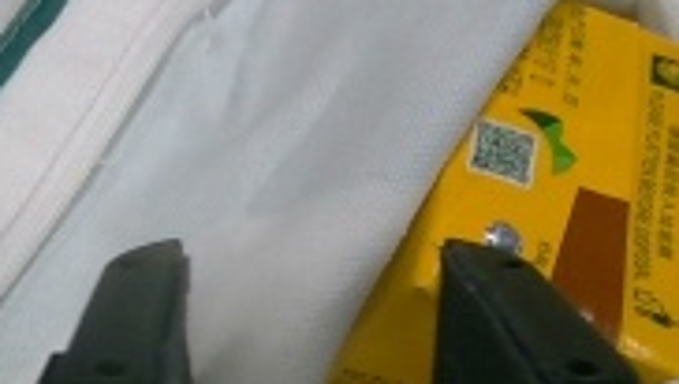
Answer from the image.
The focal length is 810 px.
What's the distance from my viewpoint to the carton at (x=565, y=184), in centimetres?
12.8 centimetres
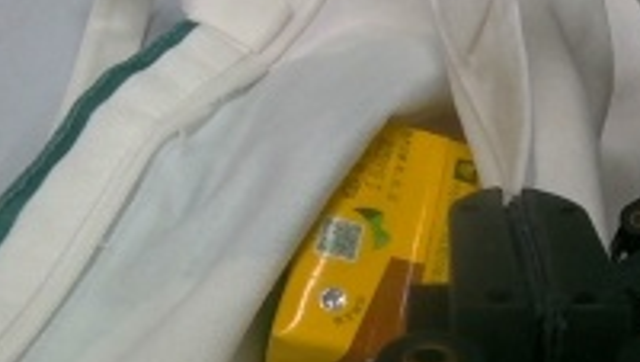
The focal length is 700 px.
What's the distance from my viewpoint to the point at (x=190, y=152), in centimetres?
21.7 centimetres
